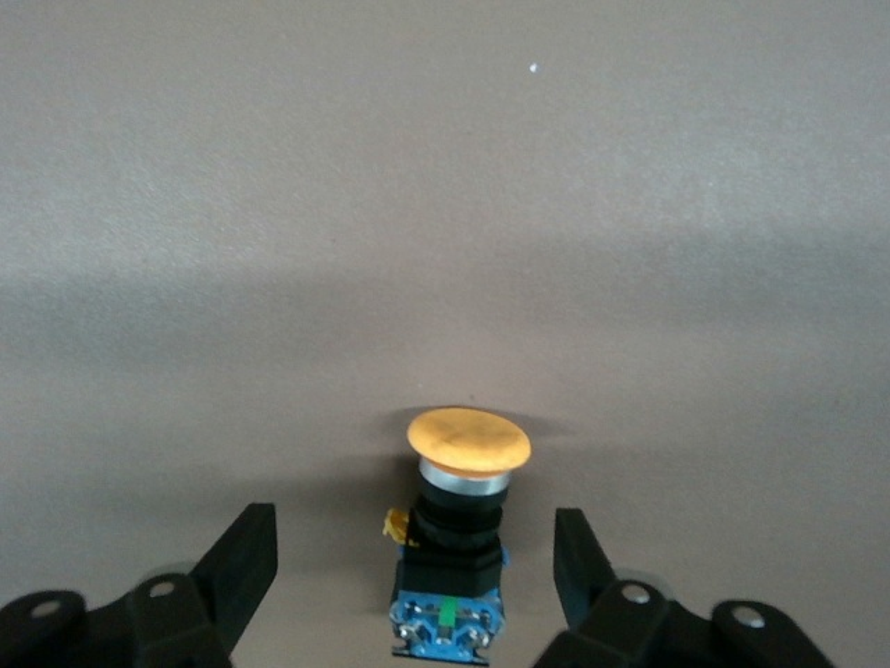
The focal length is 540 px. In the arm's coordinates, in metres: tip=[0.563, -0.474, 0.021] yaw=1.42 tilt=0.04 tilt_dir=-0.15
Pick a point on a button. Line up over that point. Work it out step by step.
Button: at (454, 535)
Going straight down, the gripper lands at: (416, 539)
Gap right in the image ≈ 0.012 m
Gap up in the image ≈ 0.003 m
Image right, in the arm's axes = (cos(yaw), sin(yaw)) = (cos(1.42), sin(1.42)) = (0.150, 0.989)
Image up, in the arm's axes = (-sin(yaw), cos(yaw)) = (-0.989, 0.150)
Move = gap right × image right + gap up × image up = 0.012 × (0.150, 0.989) + 0.003 × (-0.989, 0.150) = (-0.001, 0.012) m
Goal = tip + move = (0.563, -0.474) + (-0.001, 0.012) = (0.562, -0.462) m
Distance to move = √((-0.001)² + 0.012²) = 0.012 m
Lined up to begin with (within 0.02 m)? 0.012 < 0.02, so yes
